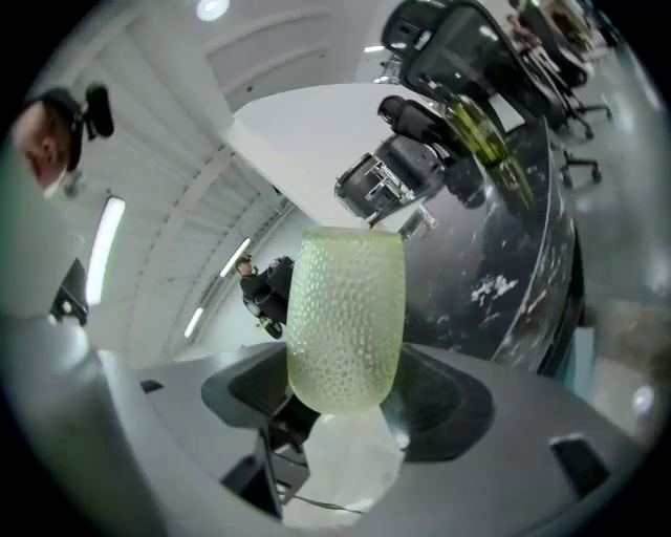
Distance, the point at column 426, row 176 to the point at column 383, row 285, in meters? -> 2.253
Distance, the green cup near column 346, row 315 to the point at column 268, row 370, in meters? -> 0.046
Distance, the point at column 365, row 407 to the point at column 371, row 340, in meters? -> 0.040
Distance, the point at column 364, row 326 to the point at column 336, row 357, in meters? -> 0.020
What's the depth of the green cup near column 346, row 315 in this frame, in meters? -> 0.068
